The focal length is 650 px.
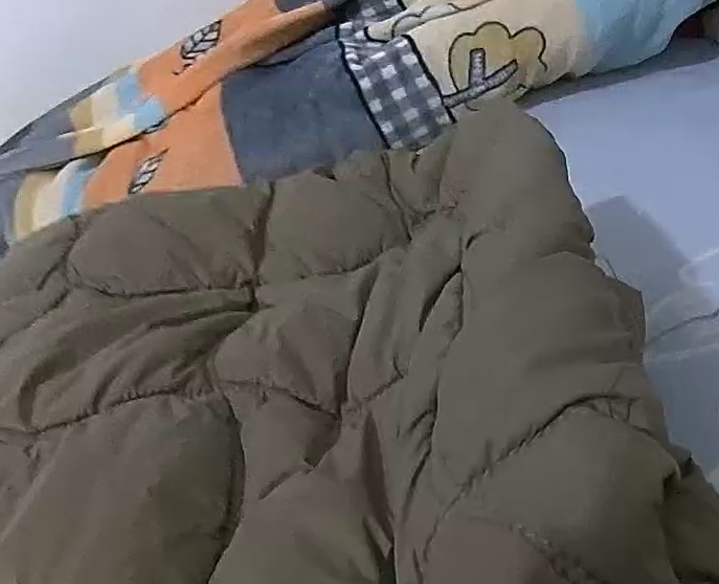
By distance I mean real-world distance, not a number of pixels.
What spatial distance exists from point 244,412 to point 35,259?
0.159 meters

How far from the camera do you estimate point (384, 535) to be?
13.4 centimetres

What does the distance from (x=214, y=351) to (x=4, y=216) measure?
52.8cm

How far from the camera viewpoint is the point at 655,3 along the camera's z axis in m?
0.464

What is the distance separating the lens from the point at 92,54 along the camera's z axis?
0.957 m

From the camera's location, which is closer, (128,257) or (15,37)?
(128,257)

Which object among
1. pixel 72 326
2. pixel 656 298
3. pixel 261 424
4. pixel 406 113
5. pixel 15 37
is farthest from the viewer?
pixel 15 37

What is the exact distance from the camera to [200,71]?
0.607 metres

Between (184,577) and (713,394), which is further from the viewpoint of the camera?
(713,394)

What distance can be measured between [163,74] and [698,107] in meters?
0.518

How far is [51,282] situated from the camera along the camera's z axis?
25.2cm

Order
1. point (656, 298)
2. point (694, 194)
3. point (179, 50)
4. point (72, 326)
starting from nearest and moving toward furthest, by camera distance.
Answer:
point (72, 326) → point (656, 298) → point (694, 194) → point (179, 50)

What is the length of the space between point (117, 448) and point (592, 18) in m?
0.473

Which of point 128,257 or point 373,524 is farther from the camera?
point 128,257

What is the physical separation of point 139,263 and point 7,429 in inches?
3.11

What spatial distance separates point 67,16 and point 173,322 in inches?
37.25

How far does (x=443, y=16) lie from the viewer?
510 mm

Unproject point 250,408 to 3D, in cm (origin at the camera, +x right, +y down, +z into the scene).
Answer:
(-3.1, 3.1, 17.5)

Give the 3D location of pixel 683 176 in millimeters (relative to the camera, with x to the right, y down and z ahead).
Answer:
(212, -85, 390)

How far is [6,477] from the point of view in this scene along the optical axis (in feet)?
0.644

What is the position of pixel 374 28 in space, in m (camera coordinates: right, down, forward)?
(0.004, -0.238, 0.551)

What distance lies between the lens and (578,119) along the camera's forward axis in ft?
1.619

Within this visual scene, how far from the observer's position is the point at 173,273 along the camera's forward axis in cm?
23.2
